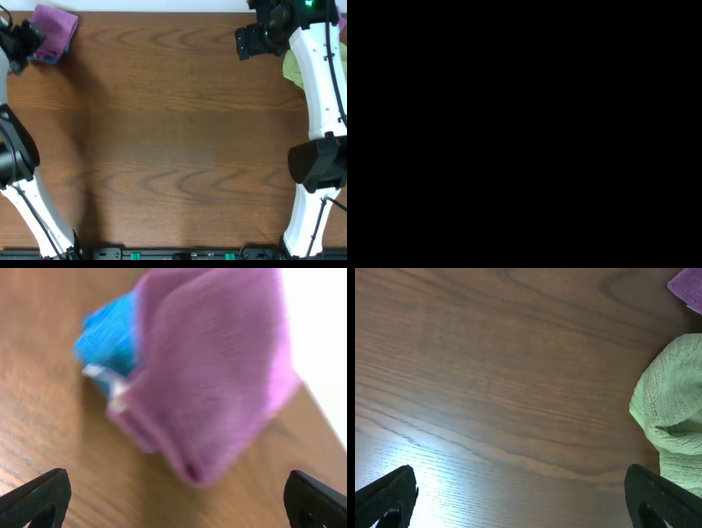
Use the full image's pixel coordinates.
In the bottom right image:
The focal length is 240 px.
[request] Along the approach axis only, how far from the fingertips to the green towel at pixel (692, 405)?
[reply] 6.8 in
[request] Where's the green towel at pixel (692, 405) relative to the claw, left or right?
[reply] right
